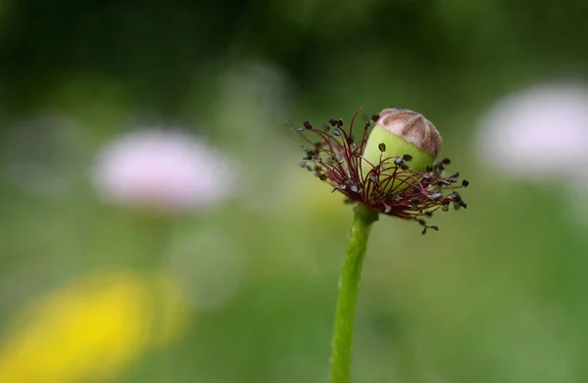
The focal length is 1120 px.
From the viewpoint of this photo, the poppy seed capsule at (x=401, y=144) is 0.13 meters away.
